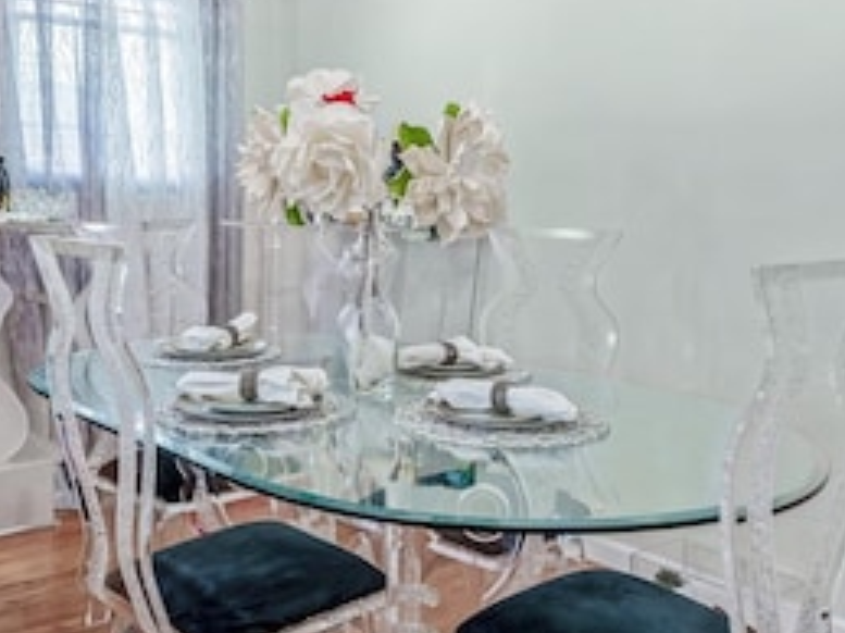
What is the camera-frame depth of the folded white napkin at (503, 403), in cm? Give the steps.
Edge pixels: (427, 395), (580, 410)
Real size across the line of sight ≈ 26.3 cm
Apparent size = √((580 - 427)² + (410 - 395)²) = 154 px
Focal length ≈ 990 px
Distance from the camera = focal length · real size / apparent size = 990 · 26.3 / 154 = 169.1 cm
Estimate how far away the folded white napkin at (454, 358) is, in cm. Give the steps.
Edge pixels: (395, 360), (512, 358)
Real size across the line of sight ≈ 25.6 cm
Apparent size = √((512 - 395)² + (360 - 358)²) = 117 px
Distance from the camera = focal length · real size / apparent size = 990 · 25.6 / 117 = 216.6 cm
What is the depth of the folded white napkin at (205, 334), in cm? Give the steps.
Edge pixels: (167, 351), (258, 326)
Real size across the line of sight ≈ 22.6 cm
Apparent size = √((258 - 167)² + (351 - 326)²) = 94 px
Distance from the camera = focal length · real size / apparent size = 990 · 22.6 / 94 = 238.0 cm
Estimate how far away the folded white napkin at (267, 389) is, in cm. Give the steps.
Edge pixels: (174, 384), (328, 387)
Real size across the line of sight ≈ 28.6 cm
Apparent size = √((328 - 174)² + (387 - 384)²) = 154 px
Distance from the camera = focal length · real size / apparent size = 990 · 28.6 / 154 = 183.9 cm
